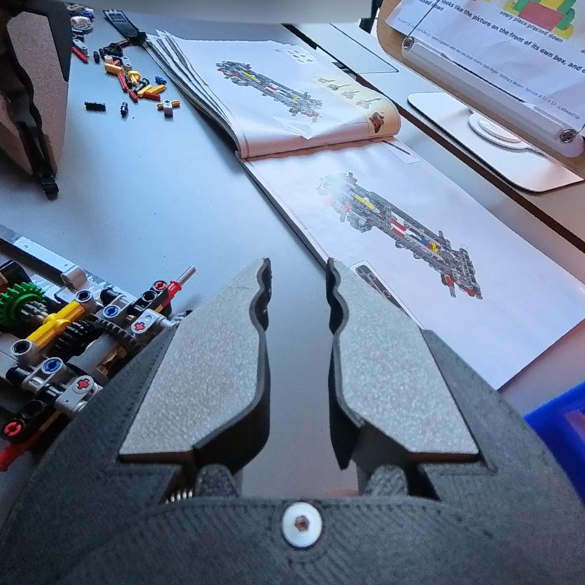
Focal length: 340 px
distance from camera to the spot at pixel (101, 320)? about 15.8 cm
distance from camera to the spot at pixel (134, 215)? about 23.8 cm
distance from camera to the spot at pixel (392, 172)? about 33.0 cm
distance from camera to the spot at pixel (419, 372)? about 8.1 cm
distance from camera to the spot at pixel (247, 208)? about 26.5 cm
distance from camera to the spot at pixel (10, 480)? about 13.7 cm
